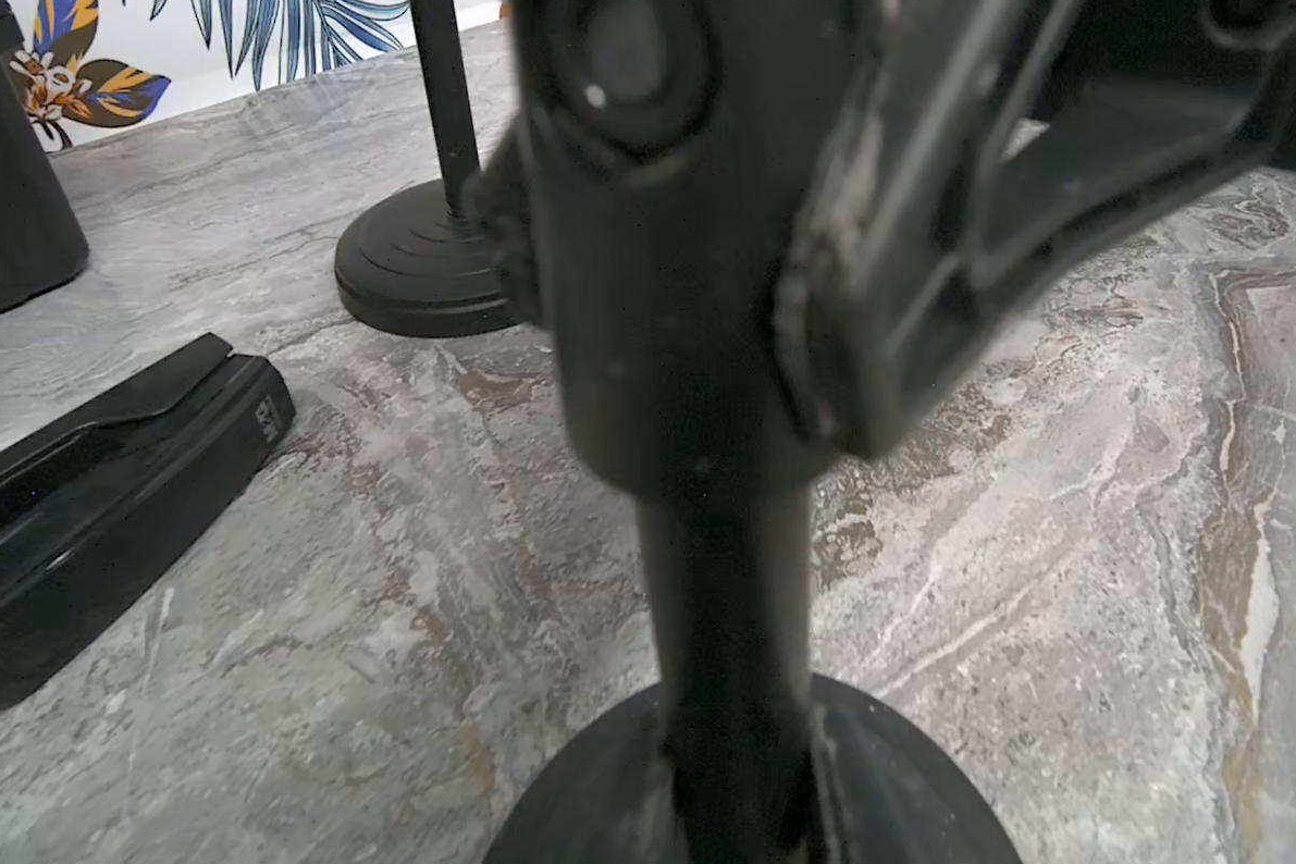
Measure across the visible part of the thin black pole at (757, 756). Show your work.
True size: about 1.3 cm
Opposite edges: (668, 756), (806, 756)
Apparent size = 806 - 668 = 138 px
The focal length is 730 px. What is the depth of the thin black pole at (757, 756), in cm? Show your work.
Distance = focal length * true size / apparent size = 730 * 1.3 / 138 = 6.9 cm
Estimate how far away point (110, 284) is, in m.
0.315
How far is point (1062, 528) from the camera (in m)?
0.214
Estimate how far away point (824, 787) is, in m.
0.067
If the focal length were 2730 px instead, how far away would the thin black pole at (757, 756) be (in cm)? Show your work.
Distance = focal length * true size / apparent size = 2730 * 1.3 / 138 = 25.7 cm
